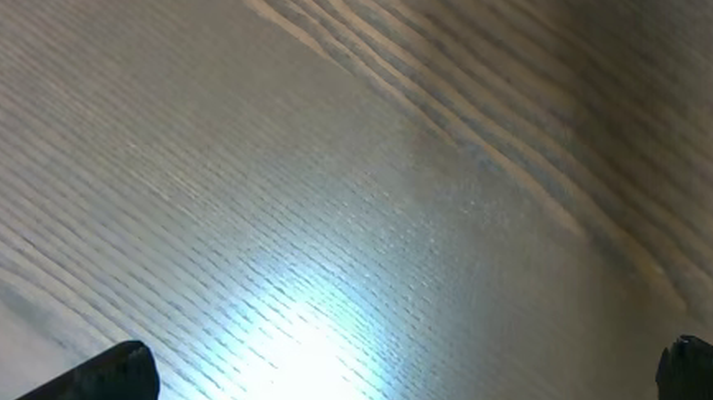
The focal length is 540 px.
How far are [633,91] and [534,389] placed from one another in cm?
15.6

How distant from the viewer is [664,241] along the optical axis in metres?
0.252

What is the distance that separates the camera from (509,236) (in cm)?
26.0

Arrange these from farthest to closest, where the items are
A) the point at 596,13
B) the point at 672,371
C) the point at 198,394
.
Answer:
the point at 198,394 > the point at 596,13 > the point at 672,371

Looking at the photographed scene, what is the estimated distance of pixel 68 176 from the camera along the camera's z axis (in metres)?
0.282

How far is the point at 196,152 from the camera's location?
0.899ft

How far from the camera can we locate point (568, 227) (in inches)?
10.10

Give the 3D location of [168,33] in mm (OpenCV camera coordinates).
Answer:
(-93, -83, 272)

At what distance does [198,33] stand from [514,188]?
174 millimetres

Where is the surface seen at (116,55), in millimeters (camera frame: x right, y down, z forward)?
(-119, -73, 275)

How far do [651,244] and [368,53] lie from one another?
0.556 ft

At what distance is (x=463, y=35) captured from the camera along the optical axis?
25.7 cm

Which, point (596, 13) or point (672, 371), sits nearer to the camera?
point (672, 371)

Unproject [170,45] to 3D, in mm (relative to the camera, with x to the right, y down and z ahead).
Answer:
(-92, -77, 272)

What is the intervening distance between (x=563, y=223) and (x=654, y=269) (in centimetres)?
5.1

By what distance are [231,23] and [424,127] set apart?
0.356 feet

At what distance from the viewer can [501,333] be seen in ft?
0.863

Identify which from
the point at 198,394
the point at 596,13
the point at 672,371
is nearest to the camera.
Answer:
the point at 672,371

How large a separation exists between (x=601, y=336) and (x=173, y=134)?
0.774ft

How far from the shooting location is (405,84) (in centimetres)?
26.1

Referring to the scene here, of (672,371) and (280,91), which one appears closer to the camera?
(672,371)

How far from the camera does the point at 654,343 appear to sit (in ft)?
0.838
